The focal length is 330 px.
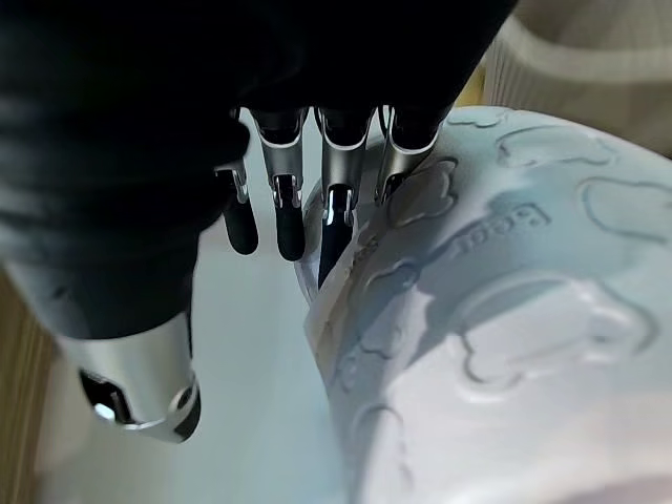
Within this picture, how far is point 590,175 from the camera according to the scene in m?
0.08

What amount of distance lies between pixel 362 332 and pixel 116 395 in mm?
60

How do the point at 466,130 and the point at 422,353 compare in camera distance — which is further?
the point at 466,130

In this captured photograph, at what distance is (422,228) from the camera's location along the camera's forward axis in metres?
0.09

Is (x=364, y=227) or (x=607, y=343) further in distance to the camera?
(x=364, y=227)

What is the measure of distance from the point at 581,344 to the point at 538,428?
0.058 ft

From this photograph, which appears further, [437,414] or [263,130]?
[263,130]

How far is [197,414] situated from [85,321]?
0.146 ft

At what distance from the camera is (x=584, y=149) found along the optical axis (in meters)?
0.09

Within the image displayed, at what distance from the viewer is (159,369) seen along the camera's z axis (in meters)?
0.07

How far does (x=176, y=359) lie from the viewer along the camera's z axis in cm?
7.6

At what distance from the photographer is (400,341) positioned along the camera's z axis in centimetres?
8.0

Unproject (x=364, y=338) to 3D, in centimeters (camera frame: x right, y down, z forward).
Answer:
(1.2, 1.9, 8.8)

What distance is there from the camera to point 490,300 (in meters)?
0.07

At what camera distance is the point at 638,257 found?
6.6 centimetres

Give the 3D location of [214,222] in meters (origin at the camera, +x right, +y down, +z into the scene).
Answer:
(-0.020, -0.009, 0.063)

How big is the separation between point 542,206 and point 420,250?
0.03 meters
